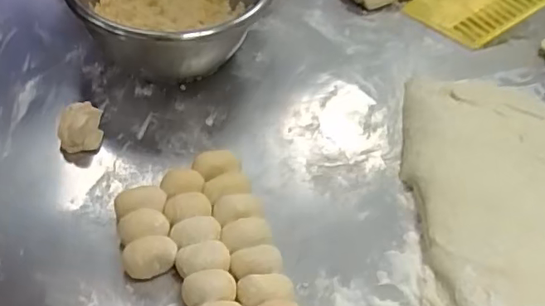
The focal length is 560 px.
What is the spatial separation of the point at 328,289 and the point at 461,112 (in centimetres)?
26.9

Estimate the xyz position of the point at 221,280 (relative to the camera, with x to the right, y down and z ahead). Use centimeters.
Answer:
(-4.7, 11.2, 49.0)

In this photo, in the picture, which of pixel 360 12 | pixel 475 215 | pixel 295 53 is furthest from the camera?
pixel 360 12

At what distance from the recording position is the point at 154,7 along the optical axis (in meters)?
0.74

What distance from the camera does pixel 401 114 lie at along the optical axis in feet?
2.29

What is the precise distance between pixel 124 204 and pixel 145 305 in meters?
0.10

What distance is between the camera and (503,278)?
0.53 meters

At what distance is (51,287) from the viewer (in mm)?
488

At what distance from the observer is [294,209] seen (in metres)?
0.60

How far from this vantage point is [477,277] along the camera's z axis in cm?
52.7

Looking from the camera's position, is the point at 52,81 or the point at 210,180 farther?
the point at 52,81

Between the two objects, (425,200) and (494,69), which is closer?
(425,200)

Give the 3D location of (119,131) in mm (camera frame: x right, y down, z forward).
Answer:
(-179, -25, 637)

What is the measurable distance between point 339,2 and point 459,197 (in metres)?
0.38

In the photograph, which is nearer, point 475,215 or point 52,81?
point 475,215

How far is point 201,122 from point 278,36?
19.0cm

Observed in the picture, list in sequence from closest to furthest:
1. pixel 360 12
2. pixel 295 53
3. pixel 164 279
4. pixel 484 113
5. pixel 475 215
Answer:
pixel 164 279, pixel 475 215, pixel 484 113, pixel 295 53, pixel 360 12

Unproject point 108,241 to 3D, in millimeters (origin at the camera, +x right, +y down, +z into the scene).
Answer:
(-162, 88, 535)

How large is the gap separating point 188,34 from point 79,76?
179 millimetres

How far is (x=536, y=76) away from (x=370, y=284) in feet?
1.33

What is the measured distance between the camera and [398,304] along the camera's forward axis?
1.754 ft

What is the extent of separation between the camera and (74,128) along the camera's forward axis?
56.9 centimetres

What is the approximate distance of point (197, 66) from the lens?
664mm
